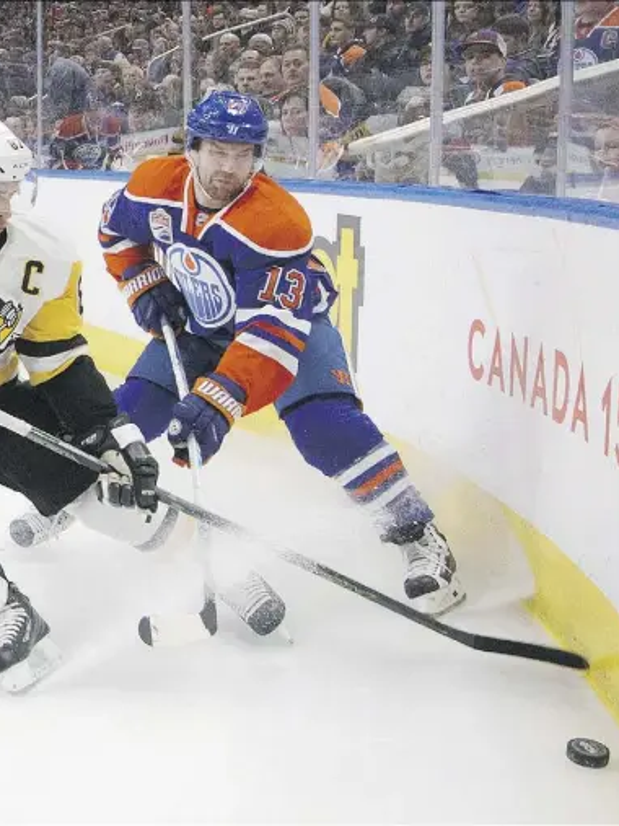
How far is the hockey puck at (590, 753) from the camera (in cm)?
177.1
